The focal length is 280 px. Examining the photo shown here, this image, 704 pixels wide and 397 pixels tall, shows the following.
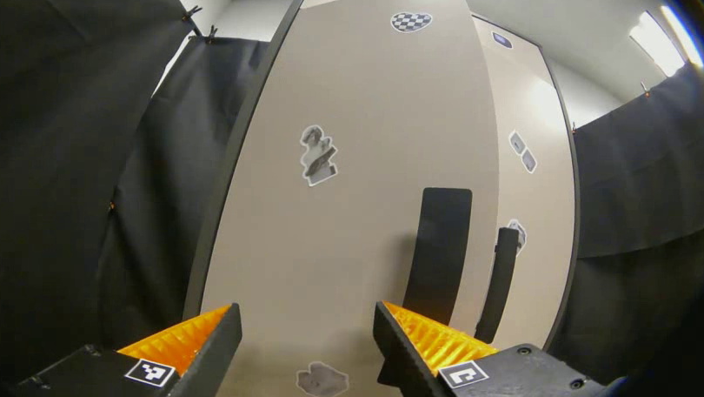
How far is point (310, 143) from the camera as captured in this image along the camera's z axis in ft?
0.680

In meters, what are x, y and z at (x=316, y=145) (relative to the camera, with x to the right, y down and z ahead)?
(-0.026, -0.045, 0.205)

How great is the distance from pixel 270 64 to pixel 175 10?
80.1 cm

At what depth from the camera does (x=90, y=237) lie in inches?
17.48

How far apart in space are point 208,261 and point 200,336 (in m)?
0.121

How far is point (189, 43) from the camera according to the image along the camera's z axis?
0.685m

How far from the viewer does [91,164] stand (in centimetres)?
43.7

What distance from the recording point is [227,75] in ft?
2.298

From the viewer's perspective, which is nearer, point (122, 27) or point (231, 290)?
point (231, 290)

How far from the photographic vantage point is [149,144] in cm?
57.0

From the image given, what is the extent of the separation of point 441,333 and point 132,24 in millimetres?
930

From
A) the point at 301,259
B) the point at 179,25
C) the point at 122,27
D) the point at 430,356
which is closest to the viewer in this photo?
the point at 430,356

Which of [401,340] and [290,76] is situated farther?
[290,76]

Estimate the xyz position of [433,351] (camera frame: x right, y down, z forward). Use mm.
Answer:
(34, 69, 93)

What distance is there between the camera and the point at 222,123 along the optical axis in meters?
0.661

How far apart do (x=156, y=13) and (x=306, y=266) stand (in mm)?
929

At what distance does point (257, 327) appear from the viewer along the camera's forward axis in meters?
0.181

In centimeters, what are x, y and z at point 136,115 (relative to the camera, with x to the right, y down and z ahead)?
(-57.4, -25.1, 55.2)

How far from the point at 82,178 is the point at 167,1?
2.225 feet

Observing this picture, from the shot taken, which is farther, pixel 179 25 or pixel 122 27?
pixel 179 25

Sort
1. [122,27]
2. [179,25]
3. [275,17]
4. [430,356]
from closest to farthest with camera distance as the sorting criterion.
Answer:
[430,356] < [122,27] < [179,25] < [275,17]

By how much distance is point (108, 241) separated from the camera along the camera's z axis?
1.584 ft

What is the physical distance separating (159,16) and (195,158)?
1.837ft
